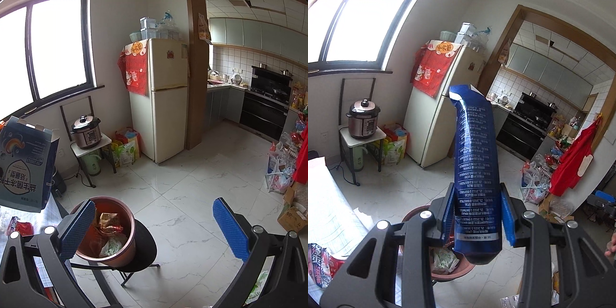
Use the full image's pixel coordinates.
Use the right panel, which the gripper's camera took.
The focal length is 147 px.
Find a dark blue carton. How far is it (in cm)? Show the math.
Position in the image: (475, 165)
Endpoints: (455, 175), (499, 174)
Size in the image = √((499 − 455)² + (175 − 174)²) = 44 px
Real size ≈ 3.5 cm
Depth = focal length × real size / size in the image = 147 × 3.5 / 44 = 11.7 cm
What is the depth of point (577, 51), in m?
1.458
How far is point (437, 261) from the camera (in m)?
0.387
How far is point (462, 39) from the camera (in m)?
1.052
